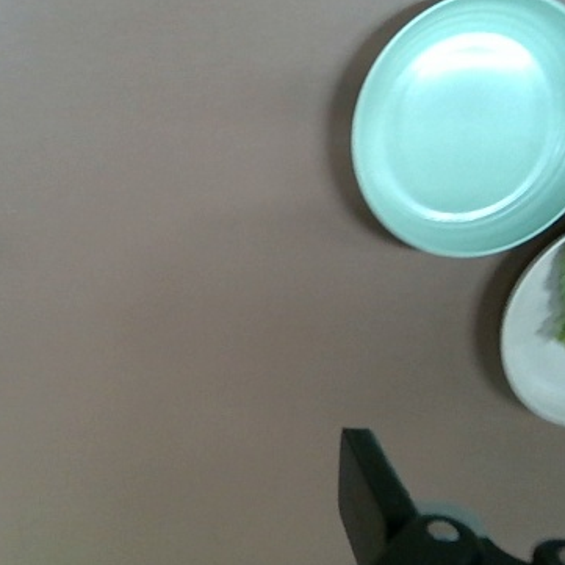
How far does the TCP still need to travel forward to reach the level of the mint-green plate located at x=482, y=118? 0.314 m
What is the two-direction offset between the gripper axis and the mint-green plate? 0.228 m to the right, 0.120 m up
